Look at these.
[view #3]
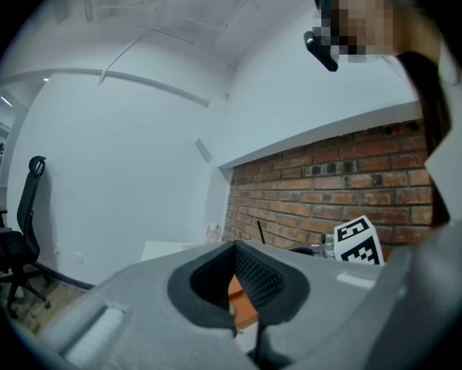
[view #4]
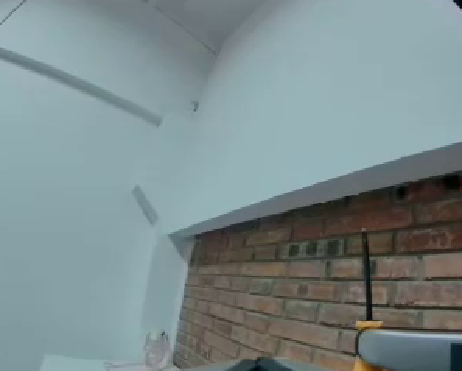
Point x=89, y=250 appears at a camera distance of 1.101 metres.
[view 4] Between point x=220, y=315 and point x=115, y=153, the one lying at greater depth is point x=115, y=153.
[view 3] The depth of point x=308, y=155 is 0.484 metres.
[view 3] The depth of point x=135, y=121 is 0.791 metres.
